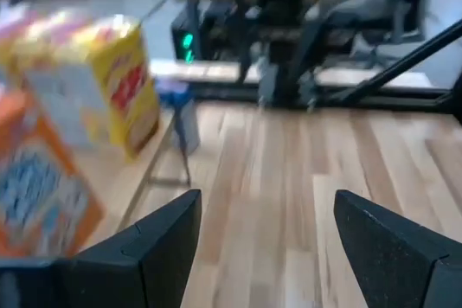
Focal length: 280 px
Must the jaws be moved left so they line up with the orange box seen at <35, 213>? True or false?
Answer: True
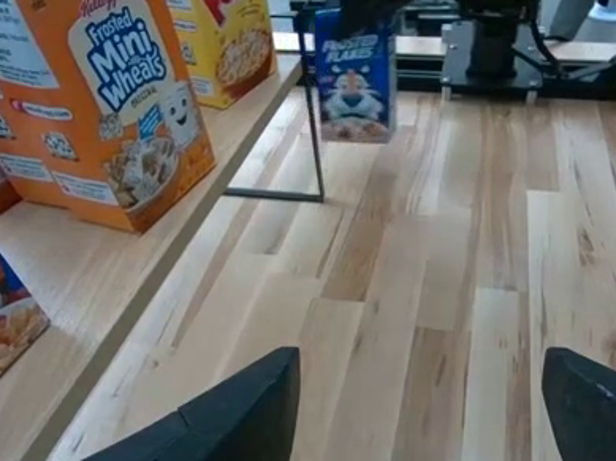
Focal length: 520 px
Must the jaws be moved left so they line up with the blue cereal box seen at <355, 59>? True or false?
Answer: True
